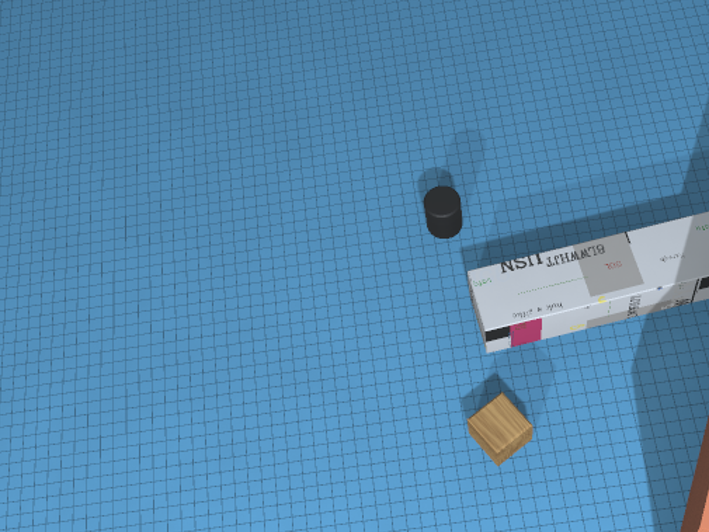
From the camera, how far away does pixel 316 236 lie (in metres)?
0.863

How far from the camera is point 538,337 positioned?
796mm

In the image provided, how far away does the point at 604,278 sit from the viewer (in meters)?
0.774

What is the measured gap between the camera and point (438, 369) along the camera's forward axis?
0.801m

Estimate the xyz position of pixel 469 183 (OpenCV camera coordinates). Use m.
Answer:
(0.088, -0.063, 0.867)

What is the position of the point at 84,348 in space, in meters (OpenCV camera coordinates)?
(-0.199, 0.061, 0.845)

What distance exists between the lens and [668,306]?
79.6 centimetres

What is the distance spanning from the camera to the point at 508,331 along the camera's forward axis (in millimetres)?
777

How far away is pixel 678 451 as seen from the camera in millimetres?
753

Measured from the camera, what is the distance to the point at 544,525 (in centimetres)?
74.2

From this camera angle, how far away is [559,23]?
926 millimetres

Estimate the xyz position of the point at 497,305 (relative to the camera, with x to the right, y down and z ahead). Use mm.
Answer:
(97, 27, 775)
